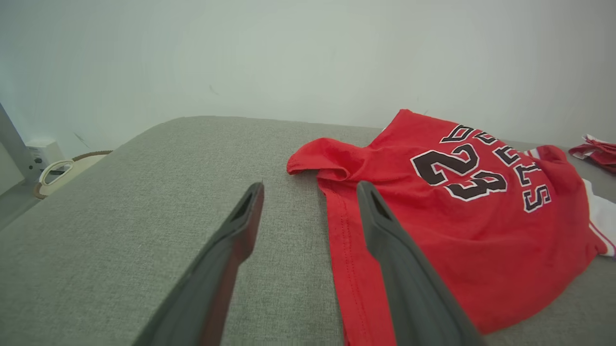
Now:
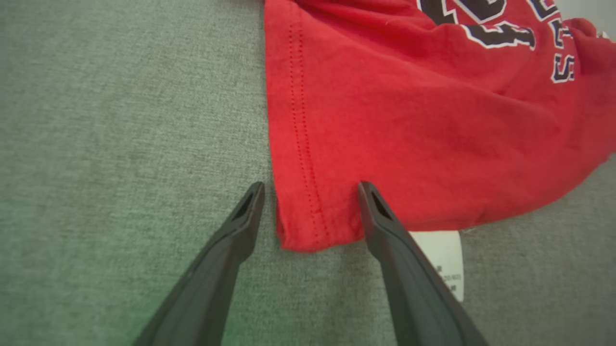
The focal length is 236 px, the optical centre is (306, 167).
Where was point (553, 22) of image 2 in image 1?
[517, 167]
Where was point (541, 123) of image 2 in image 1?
[517, 253]
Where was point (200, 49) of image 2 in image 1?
[289, 225]
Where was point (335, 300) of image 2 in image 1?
out of view
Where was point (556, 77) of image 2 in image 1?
[528, 208]
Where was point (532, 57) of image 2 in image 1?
[504, 198]
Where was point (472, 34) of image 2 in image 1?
[454, 193]
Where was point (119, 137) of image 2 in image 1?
[256, 288]
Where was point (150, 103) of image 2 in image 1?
[269, 265]
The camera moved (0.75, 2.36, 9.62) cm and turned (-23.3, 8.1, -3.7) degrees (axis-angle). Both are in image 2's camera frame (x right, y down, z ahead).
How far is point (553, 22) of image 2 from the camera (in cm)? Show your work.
In image 1: (517, 167)
Lens distortion: too large to triangulate
Depth ≈ 16.4 cm
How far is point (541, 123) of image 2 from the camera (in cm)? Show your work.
In image 1: (517, 253)
Lens distortion: too large to triangulate
Depth ≈ 13.2 cm
